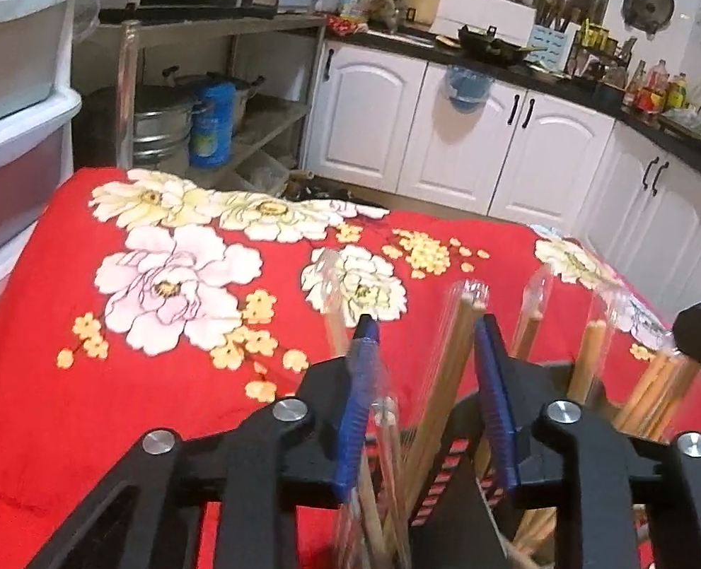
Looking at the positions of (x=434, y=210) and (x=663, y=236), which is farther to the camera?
(x=434, y=210)

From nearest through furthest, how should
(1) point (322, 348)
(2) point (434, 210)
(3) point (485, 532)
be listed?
(3) point (485, 532) → (1) point (322, 348) → (2) point (434, 210)

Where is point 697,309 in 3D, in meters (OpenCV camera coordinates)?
(0.118, 0.013, 0.116)

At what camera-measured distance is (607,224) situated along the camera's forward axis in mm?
1476

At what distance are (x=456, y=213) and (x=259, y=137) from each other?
3.187 ft

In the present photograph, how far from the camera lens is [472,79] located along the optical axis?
144.2cm

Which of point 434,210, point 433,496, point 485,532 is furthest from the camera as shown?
point 434,210

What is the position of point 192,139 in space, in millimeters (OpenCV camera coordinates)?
(-372, -316, 919)

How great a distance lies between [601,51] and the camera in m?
1.66

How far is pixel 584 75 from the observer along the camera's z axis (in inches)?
67.63

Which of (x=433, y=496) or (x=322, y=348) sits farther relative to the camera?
(x=322, y=348)

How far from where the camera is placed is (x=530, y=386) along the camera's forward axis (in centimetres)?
8.5

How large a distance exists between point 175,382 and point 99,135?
0.56 meters

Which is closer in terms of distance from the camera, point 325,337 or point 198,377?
point 198,377

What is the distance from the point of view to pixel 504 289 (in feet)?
1.60

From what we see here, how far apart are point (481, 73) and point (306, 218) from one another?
4.186ft

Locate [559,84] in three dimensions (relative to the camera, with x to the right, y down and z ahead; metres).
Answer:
(0.834, -0.804, 1.483)

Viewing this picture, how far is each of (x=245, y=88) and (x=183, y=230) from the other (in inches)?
32.62

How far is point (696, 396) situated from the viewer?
0.36 metres

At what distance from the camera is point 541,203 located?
68.10 inches

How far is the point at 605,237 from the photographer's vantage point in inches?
58.80

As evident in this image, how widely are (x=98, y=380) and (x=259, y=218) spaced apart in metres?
0.27

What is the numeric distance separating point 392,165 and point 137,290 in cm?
152.1
